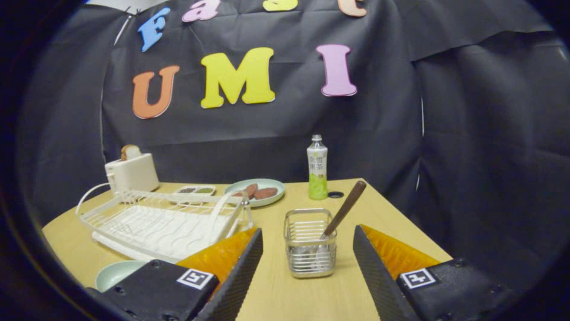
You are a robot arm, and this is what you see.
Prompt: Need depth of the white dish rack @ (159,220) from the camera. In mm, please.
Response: That's 394 mm.

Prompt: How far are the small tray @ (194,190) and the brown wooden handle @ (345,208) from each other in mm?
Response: About 630 mm, straight-line.

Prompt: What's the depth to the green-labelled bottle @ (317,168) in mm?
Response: 563 mm, roughly.

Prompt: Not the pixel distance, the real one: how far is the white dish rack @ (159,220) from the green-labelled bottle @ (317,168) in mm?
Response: It's about 474 mm.

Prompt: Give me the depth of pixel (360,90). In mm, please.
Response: Somewhere near 799 mm.

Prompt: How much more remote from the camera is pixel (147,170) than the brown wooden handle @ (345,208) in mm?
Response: I'd say 408 mm.

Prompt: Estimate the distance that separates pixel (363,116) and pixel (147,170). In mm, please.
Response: About 976 mm, straight-line.

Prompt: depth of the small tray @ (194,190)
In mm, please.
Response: Close to 687 mm.

